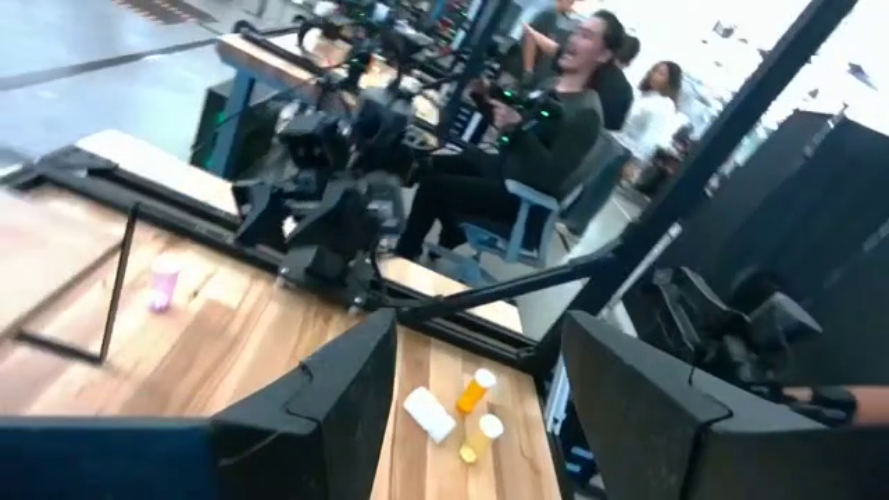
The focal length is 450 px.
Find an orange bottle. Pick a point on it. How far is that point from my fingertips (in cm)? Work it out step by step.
Where the fingertips would meet: at (489, 332), depth ≈ 11.0 cm
Orange bottle: at (482, 381), depth ≈ 56.3 cm
Ahead = object depth − fingertip depth = 56.3 − 11.0 = 45.3 cm
Right of the fingertips ≈ 3.4 cm
Down from the fingertips ≈ 14.0 cm
Straight-line distance = √(ahead² + right² + down²) = √(45.3² + 3.4² + 14.0²) = 47.5 cm
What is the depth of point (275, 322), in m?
0.560
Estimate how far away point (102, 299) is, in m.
0.470
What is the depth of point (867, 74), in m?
2.688
